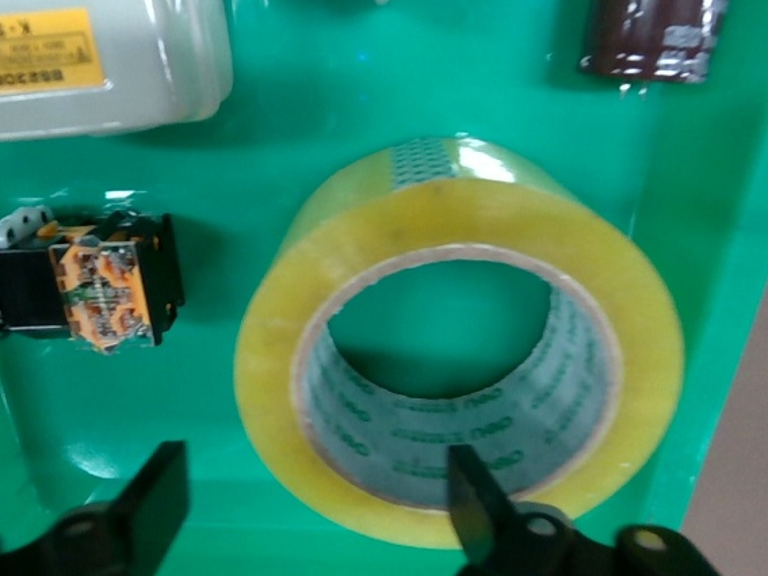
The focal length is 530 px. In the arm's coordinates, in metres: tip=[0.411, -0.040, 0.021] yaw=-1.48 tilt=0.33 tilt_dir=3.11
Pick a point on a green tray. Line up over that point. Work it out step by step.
Green tray: at (33, 428)
Where the gripper would land: (319, 456)
Error right in the picture: about -0.114 m
Error up in the picture: about -0.016 m (as if seen from straight overhead; perspective puts the point's pixel above the landing spot)
Picture right, in the arm's axes = (cos(yaw), sin(yaw)) = (cos(-1.48), sin(-1.48)) = (0.091, -0.996)
Picture up, in the arm's axes = (-sin(yaw), cos(yaw)) = (0.996, 0.091)
Move = error right * picture right + error up * picture up = -0.114 * (0.091, -0.996) + (-0.016) * (0.996, 0.091) = (-0.026, 0.112) m
Goal = tip + move = (0.411, -0.040) + (-0.026, 0.112) = (0.385, 0.072) m
Length of the move = sqrt((-0.026)^2 + 0.112^2) = 0.115 m
Lined up already (within 0.02 m)? 0.115 >= 0.02, so no
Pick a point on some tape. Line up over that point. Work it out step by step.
Tape: at (574, 420)
Where the gripper would land: (319, 456)
Error right in the picture: about 0.076 m
Error up in the picture: about 0.016 m
Picture right, in the arm's axes = (cos(yaw), sin(yaw)) = (cos(-1.48), sin(-1.48)) = (0.091, -0.996)
Picture up, in the arm's axes = (-sin(yaw), cos(yaw)) = (0.996, 0.091)
Move = error right * picture right + error up * picture up = 0.076 * (0.091, -0.996) + 0.016 * (0.996, 0.091) = (0.023, -0.074) m
Goal = tip + move = (0.411, -0.040) + (0.023, -0.074) = (0.434, -0.114) m
Length of the move = sqrt(0.023^2 + (-0.074)^2) = 0.077 m
Lined up already (within 0.02 m)? 0.077 >= 0.02, so no
